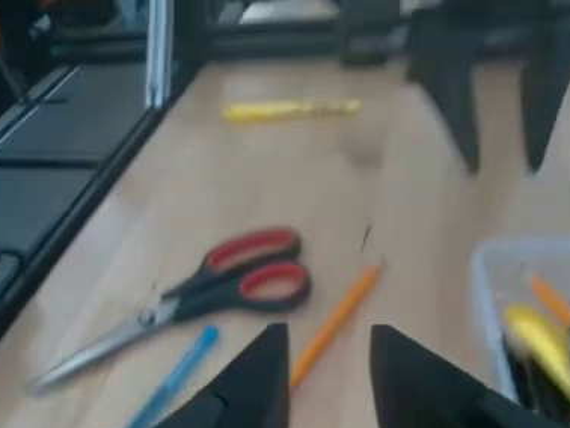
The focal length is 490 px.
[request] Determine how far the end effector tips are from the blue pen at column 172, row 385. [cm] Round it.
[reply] Roughly 20 cm
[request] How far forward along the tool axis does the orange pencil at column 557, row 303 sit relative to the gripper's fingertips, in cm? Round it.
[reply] Roughly 15 cm
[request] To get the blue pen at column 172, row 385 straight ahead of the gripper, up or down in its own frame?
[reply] Down
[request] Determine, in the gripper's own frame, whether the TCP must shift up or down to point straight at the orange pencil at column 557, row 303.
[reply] Down
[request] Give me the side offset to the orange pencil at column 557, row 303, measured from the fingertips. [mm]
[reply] 137 mm to the right
